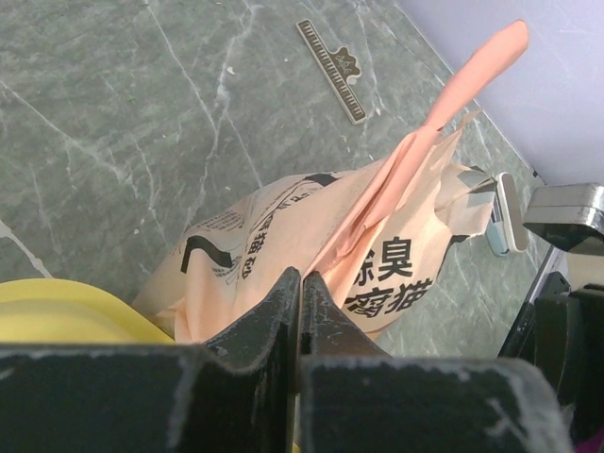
distance camera to the surface at x=4, y=119 ... 13.1 inches.
distance camera to the surface at x=468, y=327 ... 18.5 inches.
distance camera to the surface at x=434, y=303 ... 18.1 inches.
